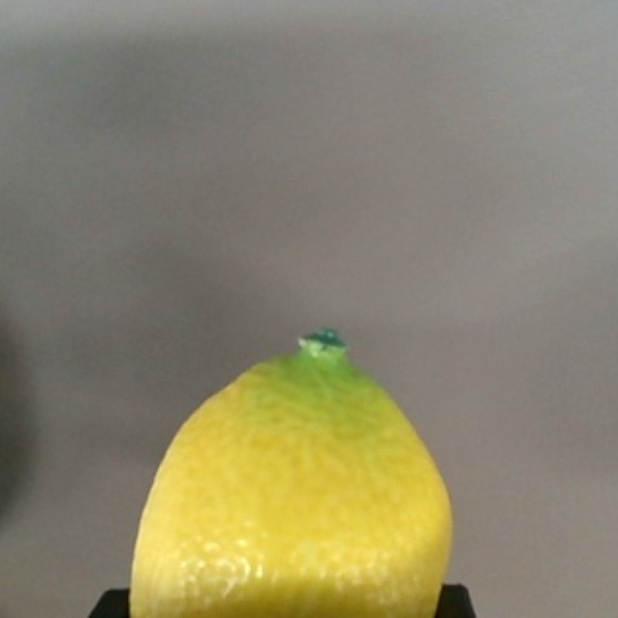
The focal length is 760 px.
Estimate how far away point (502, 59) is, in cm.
22.7
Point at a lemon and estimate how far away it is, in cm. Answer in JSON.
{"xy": [294, 541], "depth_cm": 11.8}
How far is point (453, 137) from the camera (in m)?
0.239
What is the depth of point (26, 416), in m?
0.313
